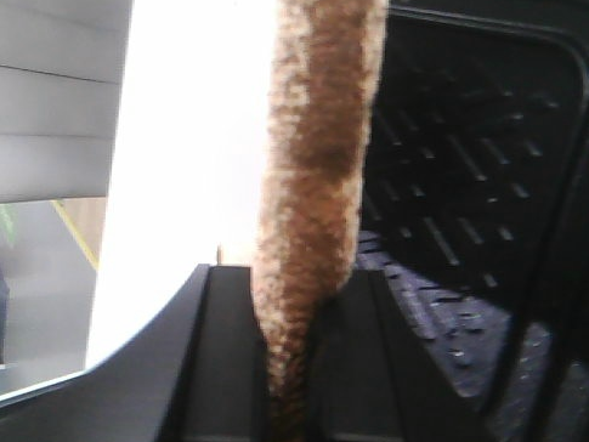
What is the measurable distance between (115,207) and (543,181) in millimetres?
479

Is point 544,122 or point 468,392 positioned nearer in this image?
point 544,122

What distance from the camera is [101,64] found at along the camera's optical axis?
4.021ft

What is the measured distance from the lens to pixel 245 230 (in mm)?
126

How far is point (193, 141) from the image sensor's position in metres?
0.436

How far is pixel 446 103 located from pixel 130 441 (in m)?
0.140

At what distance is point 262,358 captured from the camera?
3.51 inches

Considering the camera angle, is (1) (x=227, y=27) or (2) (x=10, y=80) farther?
(2) (x=10, y=80)

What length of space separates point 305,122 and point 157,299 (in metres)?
0.431

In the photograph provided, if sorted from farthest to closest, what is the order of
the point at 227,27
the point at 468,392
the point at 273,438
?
the point at 227,27 → the point at 468,392 → the point at 273,438

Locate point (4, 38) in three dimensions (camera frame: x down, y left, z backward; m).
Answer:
(-0.348, 0.553, -1.118)

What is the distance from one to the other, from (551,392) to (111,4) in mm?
1149

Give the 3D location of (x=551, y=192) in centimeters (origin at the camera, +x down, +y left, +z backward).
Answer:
(-0.7, -6.5, -15.1)

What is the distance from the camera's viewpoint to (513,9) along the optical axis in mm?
156

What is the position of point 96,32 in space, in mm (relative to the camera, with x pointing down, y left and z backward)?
(-376, 394, -1164)

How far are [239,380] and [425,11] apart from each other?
138 millimetres

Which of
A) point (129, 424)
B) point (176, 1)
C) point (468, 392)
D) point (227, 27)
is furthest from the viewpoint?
point (176, 1)

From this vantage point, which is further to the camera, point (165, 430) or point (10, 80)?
point (10, 80)

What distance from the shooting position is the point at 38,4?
108.0cm

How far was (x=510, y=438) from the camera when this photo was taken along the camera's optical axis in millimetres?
163

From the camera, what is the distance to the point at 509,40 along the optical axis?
0.158 metres

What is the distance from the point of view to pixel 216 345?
0.300 ft

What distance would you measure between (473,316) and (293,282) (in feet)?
0.315
